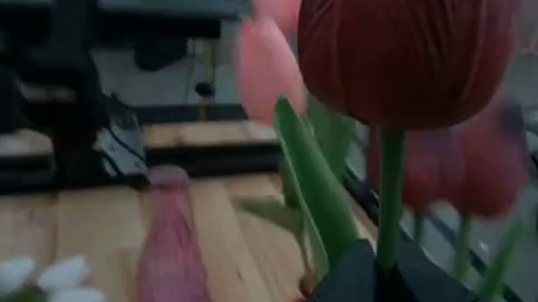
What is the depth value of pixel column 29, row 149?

About 27.3 inches.

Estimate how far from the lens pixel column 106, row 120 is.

About 27.3 inches.

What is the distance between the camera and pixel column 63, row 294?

About 17.4 inches.

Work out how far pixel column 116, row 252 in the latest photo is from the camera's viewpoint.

About 21.0 inches.

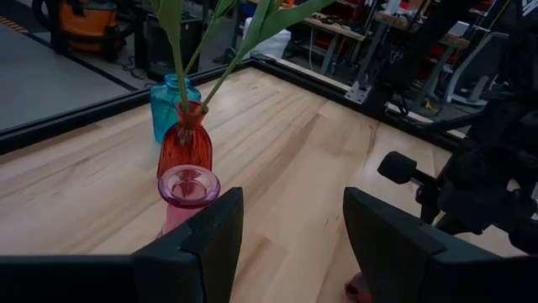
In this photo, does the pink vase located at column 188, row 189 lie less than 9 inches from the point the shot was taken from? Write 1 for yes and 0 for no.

1

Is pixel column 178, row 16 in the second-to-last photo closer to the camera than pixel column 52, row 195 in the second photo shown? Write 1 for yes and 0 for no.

0

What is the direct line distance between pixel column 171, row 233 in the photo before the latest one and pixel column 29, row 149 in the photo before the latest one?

About 14.2 inches.

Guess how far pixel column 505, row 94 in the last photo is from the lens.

About 10.6 inches.

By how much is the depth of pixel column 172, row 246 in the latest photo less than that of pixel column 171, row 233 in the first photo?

14.8 inches.

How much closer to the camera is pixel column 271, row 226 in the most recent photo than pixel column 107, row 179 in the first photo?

12.0 inches.

